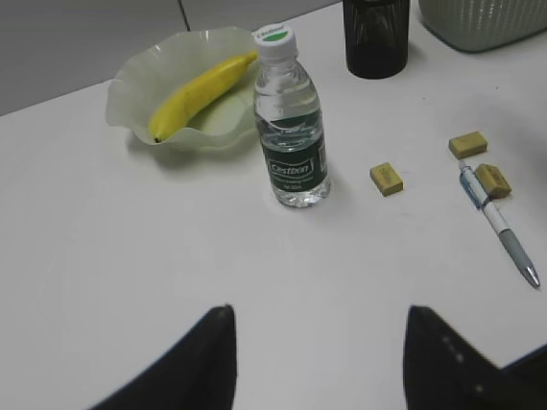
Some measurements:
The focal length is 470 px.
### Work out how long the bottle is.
Around 16.9 centimeters.

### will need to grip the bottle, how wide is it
Around 5.4 centimeters.

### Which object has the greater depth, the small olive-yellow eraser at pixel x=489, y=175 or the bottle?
The small olive-yellow eraser.

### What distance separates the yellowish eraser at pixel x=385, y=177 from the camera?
Around 46.4 centimeters.

